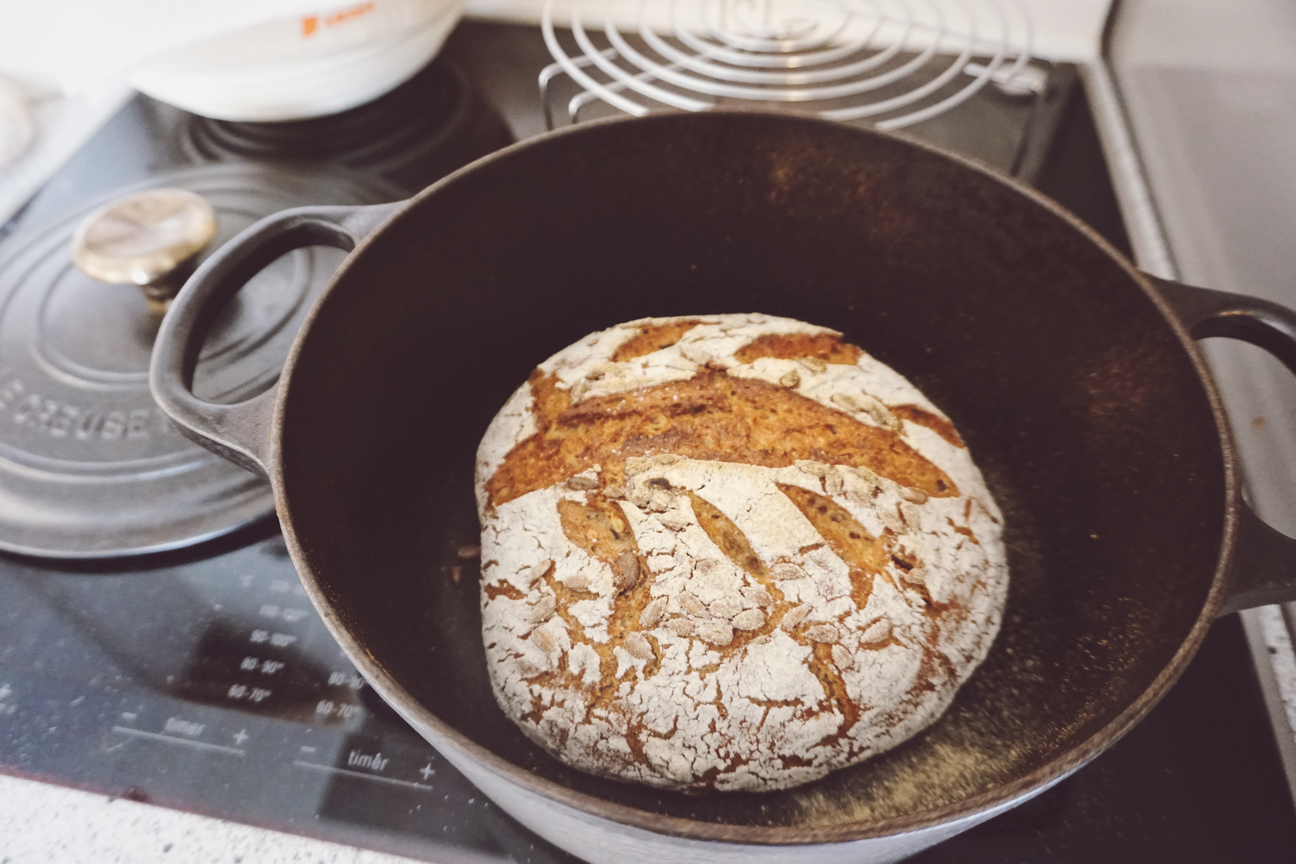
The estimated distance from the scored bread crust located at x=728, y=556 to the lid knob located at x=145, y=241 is 26.6cm.
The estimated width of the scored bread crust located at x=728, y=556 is 17.5cm.
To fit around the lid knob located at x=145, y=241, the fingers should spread 4.9cm.
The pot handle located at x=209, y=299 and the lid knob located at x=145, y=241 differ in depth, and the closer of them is the pot handle.
